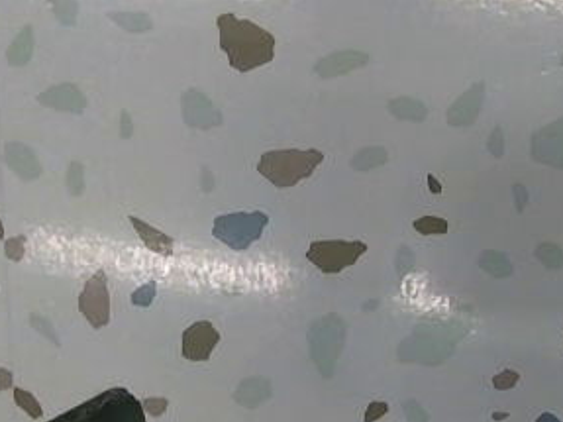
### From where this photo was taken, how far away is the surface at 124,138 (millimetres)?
259mm

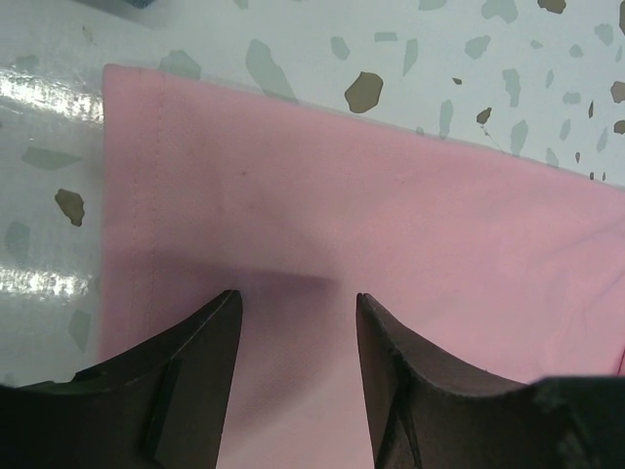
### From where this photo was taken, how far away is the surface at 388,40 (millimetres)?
156mm

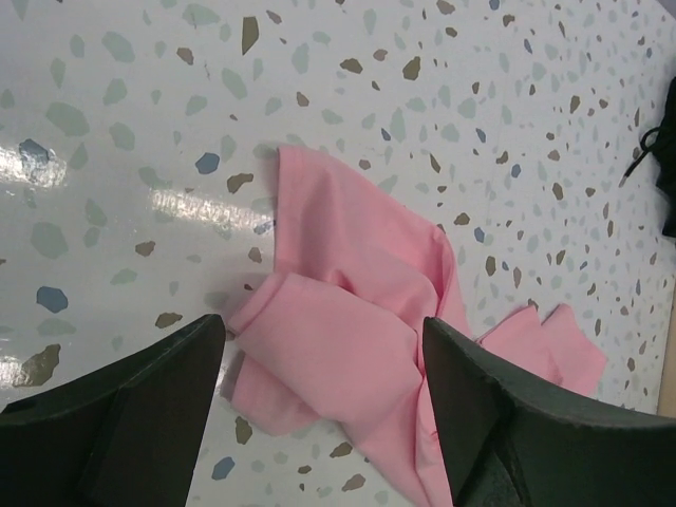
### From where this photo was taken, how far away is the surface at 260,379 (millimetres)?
270mm

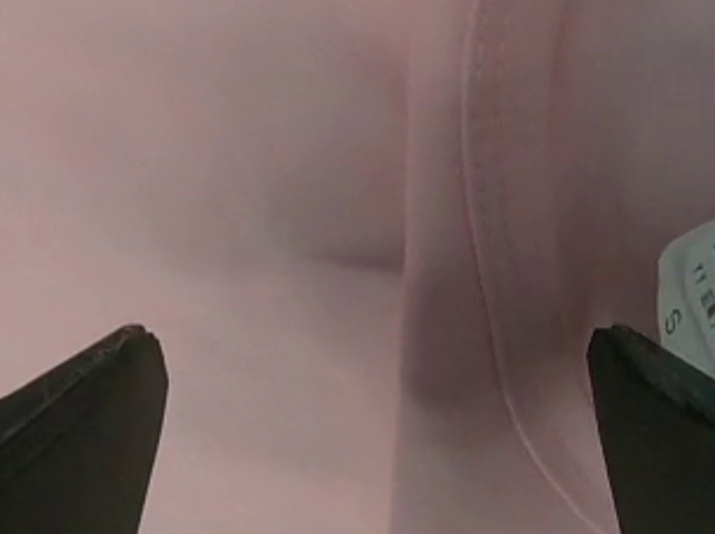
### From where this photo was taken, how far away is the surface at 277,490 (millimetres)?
203mm

